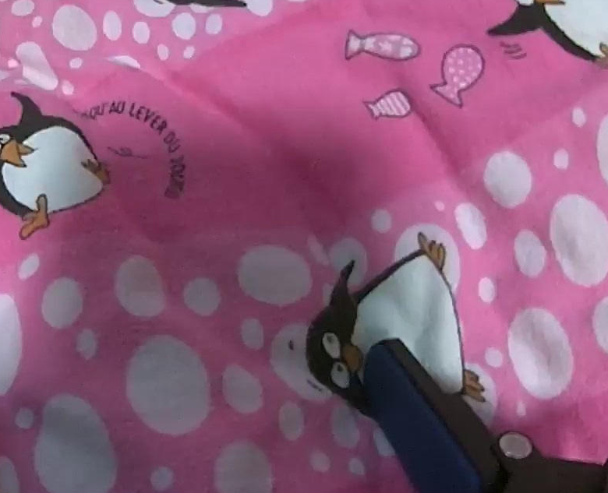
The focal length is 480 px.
Is it point (11,306) or point (507,343) that's closer to the camera?
point (11,306)
Tell me the distance between point (11,306) and point (336,357).
about 3.0 inches
Let me check the distance from point (163,107) to point (169,308).
about 2.7 inches
how far between point (77,314) and point (507,343)
about 4.1 inches
Which one's further back, point (163,107) or point (350,363)?
point (163,107)
Checking: how far is point (77,314) from my camera right now?
about 3.7 inches
Depth to point (336,357), please.
about 4.4 inches
